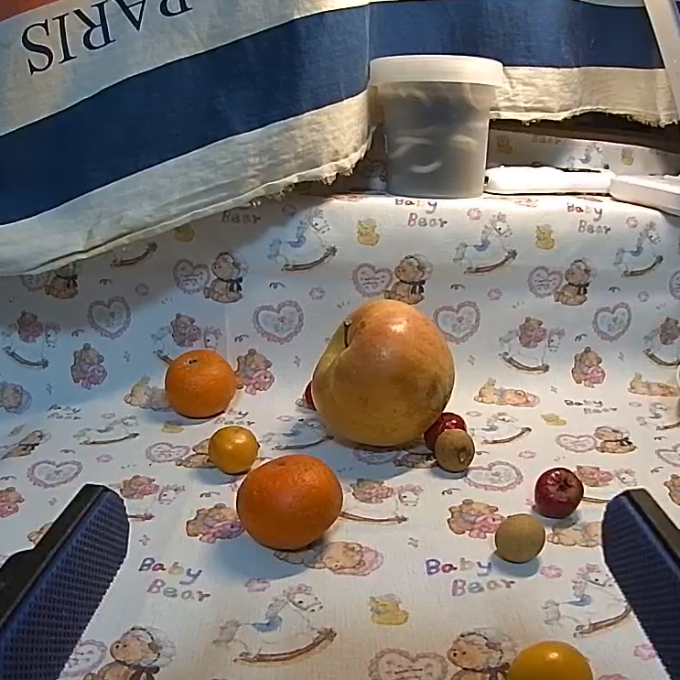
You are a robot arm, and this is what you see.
(1) In which direction, rightward or leftward from the camera, would a sideways sweep of the round tan fruit at (520, 536) bring it into contact with the large yellow-pink fruit at (384, 374)?
Solution: leftward
(2) If this photo were rotated a quarter turn counterclockwise, would the large yellow-pink fruit at (384, 374) end up above or below the round tan fruit at (520, 536)?
Solution: below
